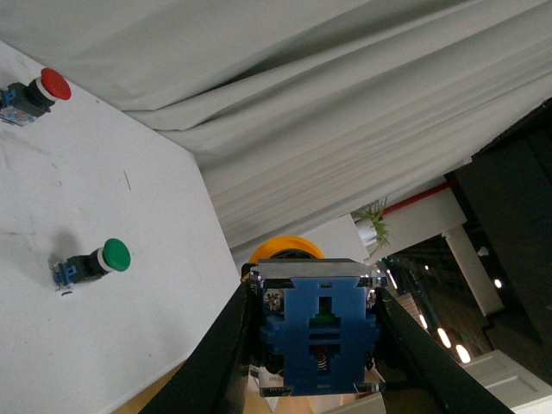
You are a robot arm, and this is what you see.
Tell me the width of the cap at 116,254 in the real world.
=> 3.4 cm
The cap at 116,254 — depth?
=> 36.9 cm
